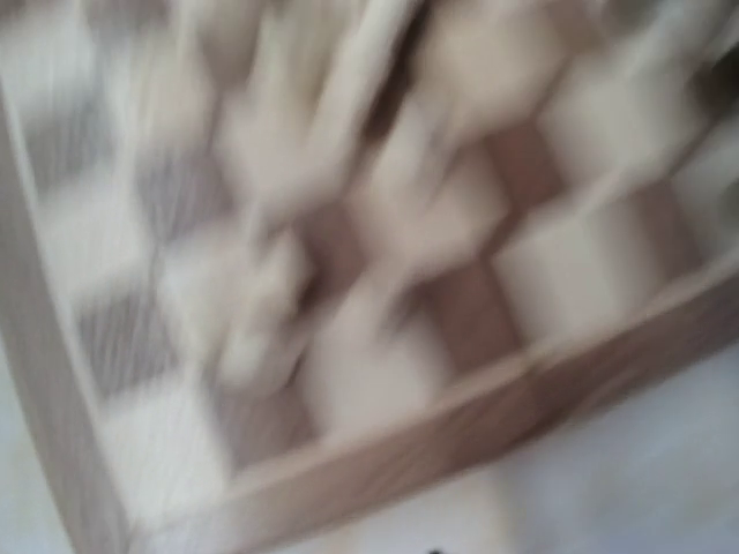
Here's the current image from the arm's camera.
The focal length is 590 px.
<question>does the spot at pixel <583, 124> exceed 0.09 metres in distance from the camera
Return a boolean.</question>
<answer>true</answer>
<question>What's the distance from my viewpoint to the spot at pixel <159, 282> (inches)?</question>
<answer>The camera is 6.2 inches from the spot at pixel <159, 282>.</answer>
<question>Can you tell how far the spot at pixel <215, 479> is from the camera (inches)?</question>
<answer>6.0 inches, roughly.</answer>
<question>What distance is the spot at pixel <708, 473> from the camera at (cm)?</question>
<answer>The spot at pixel <708, 473> sits about 16.8 centimetres away.</answer>
